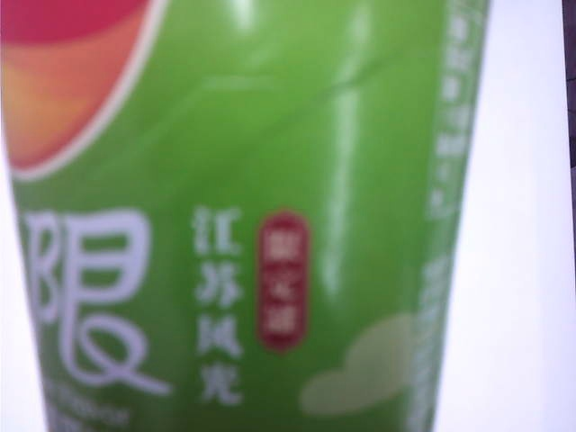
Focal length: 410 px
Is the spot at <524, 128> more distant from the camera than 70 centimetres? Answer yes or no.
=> No.
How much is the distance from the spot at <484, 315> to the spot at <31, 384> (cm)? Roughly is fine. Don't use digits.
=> Thirty-two centimetres.
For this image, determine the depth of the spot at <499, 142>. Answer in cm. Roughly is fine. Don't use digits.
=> Thirty centimetres.
